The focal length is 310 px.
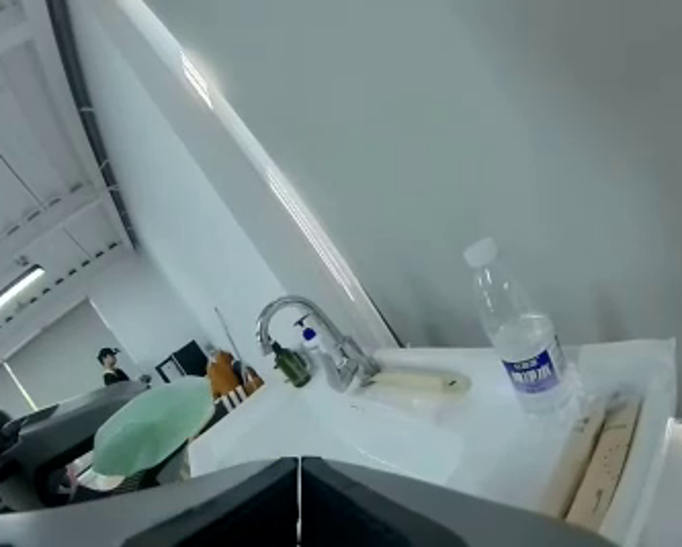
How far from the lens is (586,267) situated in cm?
44.7

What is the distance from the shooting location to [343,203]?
0.809 metres

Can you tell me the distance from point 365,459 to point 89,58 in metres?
1.928

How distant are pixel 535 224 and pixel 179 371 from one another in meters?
4.096

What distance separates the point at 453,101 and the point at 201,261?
1336 millimetres

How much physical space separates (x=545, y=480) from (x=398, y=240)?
0.579m

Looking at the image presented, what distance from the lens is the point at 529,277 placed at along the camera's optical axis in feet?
1.773

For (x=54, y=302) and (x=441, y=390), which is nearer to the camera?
(x=441, y=390)

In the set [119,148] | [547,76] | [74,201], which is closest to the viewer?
[547,76]

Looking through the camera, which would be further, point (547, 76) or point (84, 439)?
point (547, 76)

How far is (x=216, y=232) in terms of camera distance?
102.9 centimetres

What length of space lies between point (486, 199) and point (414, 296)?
34.6 centimetres

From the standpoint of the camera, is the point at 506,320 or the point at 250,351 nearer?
the point at 506,320

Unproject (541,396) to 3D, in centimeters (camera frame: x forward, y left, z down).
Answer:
(27.7, -20.8, 11.8)

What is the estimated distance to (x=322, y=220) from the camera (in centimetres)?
91.3

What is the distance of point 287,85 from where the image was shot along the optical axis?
0.686 meters

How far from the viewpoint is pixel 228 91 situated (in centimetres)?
84.8

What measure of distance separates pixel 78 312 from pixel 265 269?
4.318m

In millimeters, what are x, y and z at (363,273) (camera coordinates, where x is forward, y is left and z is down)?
(919, -67, -1)

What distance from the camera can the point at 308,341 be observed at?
2.432 ft

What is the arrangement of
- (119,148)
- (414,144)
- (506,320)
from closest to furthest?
(506,320) → (414,144) → (119,148)

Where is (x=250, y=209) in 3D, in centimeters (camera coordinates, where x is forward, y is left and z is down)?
(87.3, 25.8, -18.9)

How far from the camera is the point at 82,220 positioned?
2765 mm
